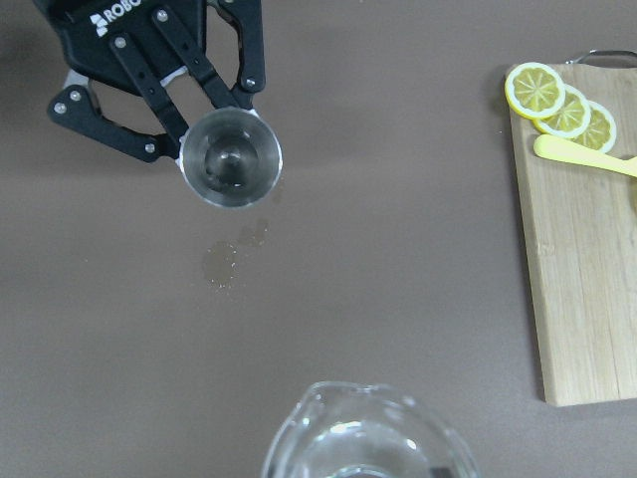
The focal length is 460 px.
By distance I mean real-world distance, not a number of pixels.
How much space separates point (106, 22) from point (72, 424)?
1.039 ft

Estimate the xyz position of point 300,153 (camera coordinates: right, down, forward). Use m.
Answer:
(-0.019, -0.080, 0.438)

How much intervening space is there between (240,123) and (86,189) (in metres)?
0.250

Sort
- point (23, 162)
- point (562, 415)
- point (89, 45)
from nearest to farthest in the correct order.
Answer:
point (89, 45) < point (23, 162) < point (562, 415)

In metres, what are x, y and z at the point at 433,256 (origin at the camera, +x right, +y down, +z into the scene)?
(0.109, 0.018, 0.439)

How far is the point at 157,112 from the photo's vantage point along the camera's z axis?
255 mm

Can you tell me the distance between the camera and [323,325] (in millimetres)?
418

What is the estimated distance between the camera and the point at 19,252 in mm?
395

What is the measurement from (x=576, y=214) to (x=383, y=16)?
275mm

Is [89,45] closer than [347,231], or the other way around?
[89,45]

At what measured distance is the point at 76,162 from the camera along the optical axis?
1.350 ft

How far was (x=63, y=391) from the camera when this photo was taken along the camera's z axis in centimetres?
38.4

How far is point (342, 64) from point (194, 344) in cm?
30.1

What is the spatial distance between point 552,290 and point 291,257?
0.247 metres

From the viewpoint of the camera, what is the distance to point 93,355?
1.282ft

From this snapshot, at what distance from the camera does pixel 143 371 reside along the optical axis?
39.4 cm

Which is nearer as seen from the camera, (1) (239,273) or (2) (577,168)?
(1) (239,273)

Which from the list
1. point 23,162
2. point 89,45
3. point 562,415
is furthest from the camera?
point 562,415

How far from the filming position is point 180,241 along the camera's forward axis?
41.3cm

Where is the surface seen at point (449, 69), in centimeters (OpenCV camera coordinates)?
(13.2, -17.2, 46.9)

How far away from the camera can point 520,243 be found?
0.452 m

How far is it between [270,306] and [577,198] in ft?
1.027
